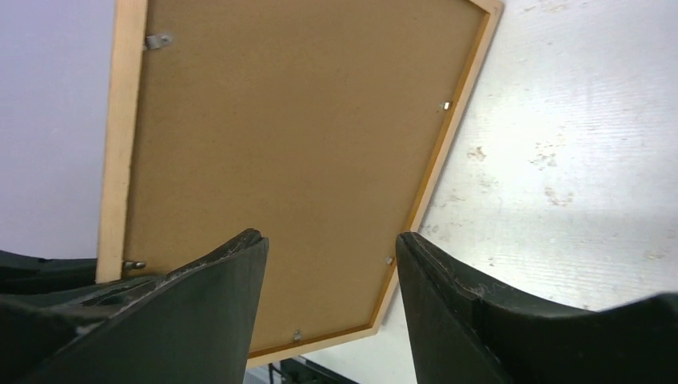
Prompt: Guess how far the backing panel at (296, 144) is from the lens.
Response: about 30.0 centimetres

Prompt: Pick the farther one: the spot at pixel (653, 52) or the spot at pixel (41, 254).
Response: the spot at pixel (41, 254)

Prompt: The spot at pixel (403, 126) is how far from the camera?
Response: about 36.1 centimetres

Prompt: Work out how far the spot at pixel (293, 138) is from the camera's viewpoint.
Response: about 29.7 centimetres

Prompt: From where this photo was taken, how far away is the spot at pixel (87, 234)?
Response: about 58.4 centimetres

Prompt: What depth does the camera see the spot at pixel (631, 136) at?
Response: about 30.4 centimetres

